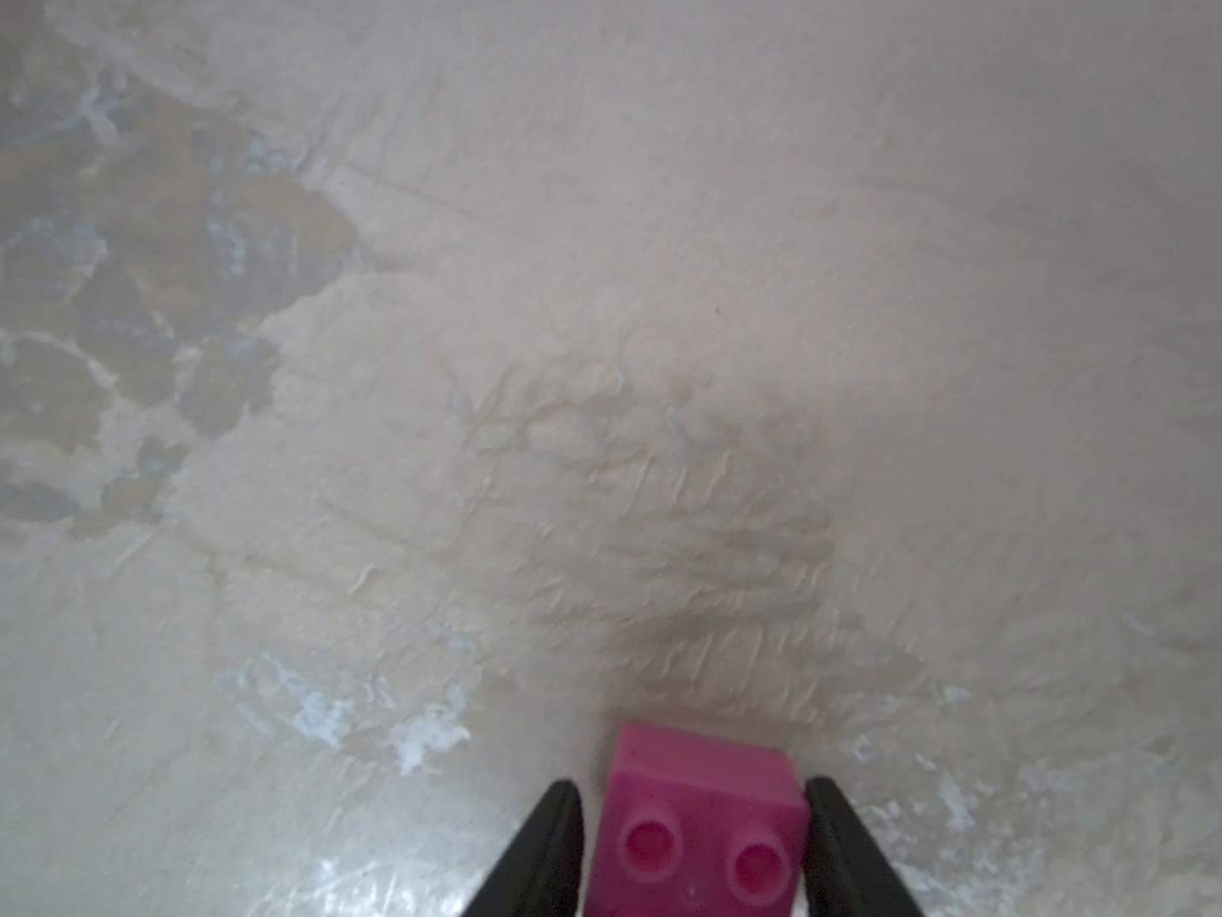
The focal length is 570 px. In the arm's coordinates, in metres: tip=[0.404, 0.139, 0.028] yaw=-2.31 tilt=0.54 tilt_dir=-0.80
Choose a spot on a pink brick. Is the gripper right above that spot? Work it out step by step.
Pink brick: pixel (694, 871)
Spot straight below the gripper: (695, 821)
Error right in the picture ≈ -0.001 m
Error up in the picture ≈ -0.002 m
Picture right, in the arm's axes = (cos(yaw), sin(yaw)) = (cos(-2.31), sin(-2.31)) = (-0.674, -0.739)
Picture up, in the arm's axes = (-sin(yaw), cos(yaw)) = (0.739, -0.674)
Move = error right × picture right + error up × picture up = -0.001 × (-0.674, -0.739) + (-0.002) × (0.739, -0.674) = (-0.001, 0.002) m
New position = tip + move = (0.404, 0.139) + (-0.001, 0.002) = (0.403, 0.141) m
Length of the move = √((-0.001)² + 0.002²) = 0.002 m
Lined up (within 0.02 m)? 0.002 < 0.02, so yes
